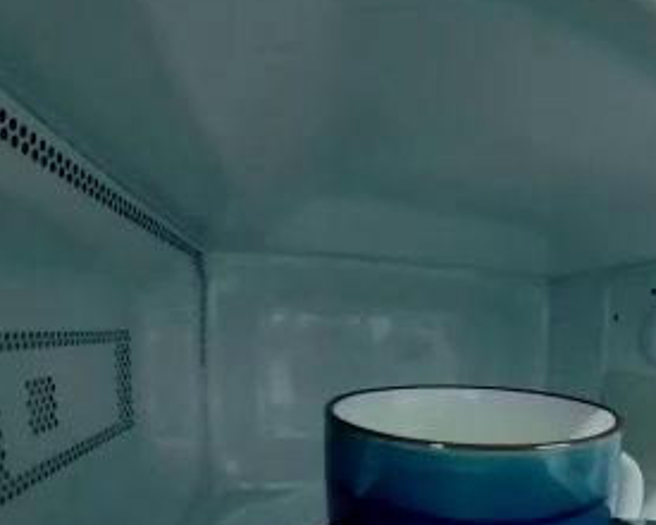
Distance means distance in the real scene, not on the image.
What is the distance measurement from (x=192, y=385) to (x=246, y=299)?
6.9 centimetres

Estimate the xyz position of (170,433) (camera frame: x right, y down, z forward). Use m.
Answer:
(-0.108, 0.103, 0.225)

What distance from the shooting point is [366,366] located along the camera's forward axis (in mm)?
265

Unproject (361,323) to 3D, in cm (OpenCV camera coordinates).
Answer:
(2.3, 4.4, 26.8)

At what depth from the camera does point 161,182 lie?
163 mm

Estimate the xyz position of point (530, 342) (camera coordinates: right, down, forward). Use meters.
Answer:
(0.169, 0.063, 0.268)

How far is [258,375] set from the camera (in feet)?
0.861

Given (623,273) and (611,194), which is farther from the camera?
(623,273)

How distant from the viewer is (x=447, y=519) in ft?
0.204

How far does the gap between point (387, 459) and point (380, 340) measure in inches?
7.75

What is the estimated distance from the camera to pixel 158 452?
0.694 feet

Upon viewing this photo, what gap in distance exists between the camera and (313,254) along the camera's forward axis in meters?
0.266

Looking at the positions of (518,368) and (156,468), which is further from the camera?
(518,368)

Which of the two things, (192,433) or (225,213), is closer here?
(225,213)

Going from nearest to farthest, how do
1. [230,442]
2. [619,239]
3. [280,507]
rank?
[619,239] < [280,507] < [230,442]

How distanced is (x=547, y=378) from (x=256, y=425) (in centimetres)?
24.1

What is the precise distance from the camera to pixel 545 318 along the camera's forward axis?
26.7cm

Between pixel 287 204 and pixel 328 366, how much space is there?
0.426ft

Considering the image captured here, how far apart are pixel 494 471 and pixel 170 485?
0.222 metres

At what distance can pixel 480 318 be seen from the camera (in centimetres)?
27.1

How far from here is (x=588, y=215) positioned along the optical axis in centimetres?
14.1

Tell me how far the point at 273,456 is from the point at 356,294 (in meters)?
0.137

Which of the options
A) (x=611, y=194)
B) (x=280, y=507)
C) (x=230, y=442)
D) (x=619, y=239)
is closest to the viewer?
(x=611, y=194)
